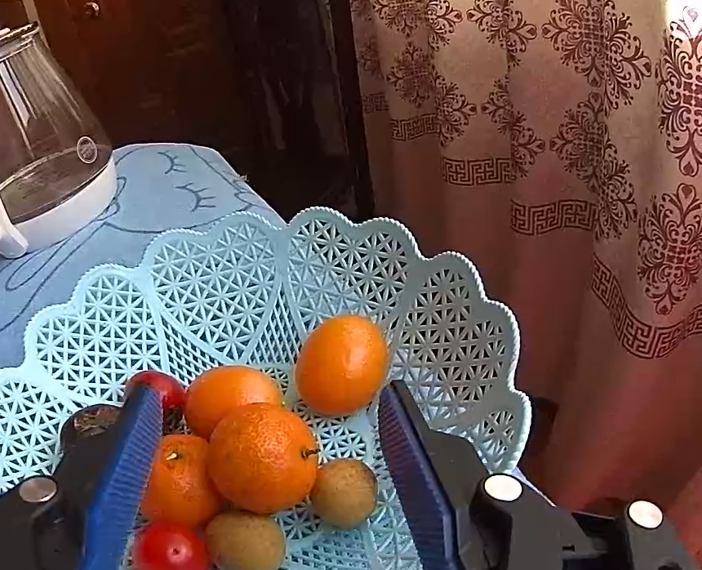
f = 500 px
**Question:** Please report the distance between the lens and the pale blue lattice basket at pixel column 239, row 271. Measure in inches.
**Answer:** 10.1in

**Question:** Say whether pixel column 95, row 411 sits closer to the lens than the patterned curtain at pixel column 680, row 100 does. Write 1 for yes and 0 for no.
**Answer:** 1

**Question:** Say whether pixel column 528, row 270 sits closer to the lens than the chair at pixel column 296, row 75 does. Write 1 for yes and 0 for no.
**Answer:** 1

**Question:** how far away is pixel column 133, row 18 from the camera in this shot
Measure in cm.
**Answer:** 159.5cm

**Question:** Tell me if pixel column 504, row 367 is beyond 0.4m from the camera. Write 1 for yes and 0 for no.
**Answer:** 0

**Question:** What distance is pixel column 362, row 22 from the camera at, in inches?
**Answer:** 42.5in

